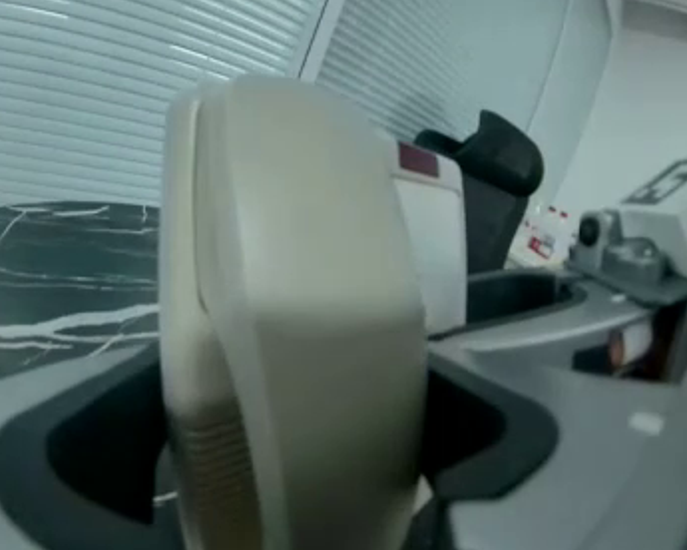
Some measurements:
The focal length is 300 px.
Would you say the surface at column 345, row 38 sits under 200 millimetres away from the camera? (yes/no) No
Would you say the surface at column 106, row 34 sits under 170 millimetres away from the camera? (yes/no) No
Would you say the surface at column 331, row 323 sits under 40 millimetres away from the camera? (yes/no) No
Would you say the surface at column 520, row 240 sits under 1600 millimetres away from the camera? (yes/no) Yes
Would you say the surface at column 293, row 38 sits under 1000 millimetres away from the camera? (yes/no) Yes
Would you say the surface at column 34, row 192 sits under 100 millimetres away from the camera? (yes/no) No
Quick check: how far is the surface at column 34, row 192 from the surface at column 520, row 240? Roughly 1512 millimetres in a straight line.
